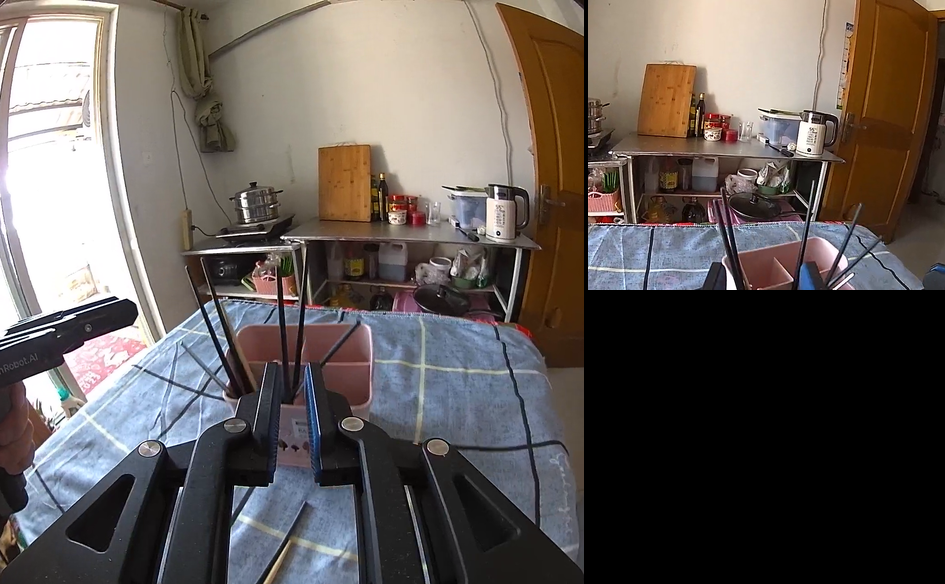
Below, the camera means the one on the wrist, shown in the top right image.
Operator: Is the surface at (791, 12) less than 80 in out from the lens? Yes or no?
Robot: Yes.
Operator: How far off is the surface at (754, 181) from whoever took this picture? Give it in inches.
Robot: Somewhere near 62.6 in.
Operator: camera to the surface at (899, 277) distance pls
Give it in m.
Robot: I'd estimate 0.438 m.
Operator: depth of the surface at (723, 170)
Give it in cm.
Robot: Roughly 161.2 cm from the viewpoint.
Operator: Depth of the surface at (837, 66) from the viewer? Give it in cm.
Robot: Somewhere near 176.3 cm.
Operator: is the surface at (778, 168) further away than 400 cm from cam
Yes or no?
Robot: No.
